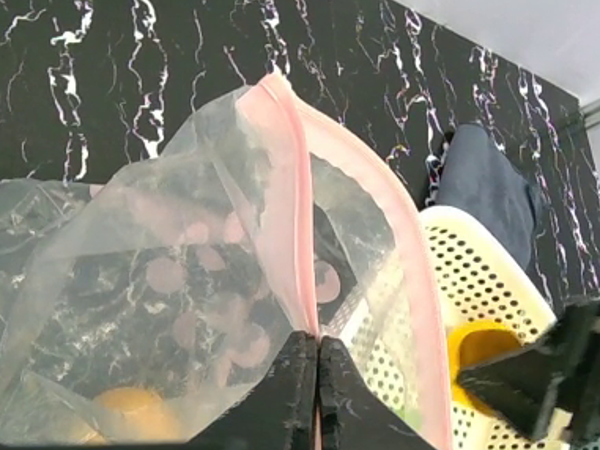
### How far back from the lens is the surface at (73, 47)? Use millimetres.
463

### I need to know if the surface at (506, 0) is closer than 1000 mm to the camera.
yes

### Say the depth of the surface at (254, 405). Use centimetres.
9.7

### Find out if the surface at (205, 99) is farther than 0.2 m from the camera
yes

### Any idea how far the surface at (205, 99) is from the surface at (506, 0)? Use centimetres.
44.2

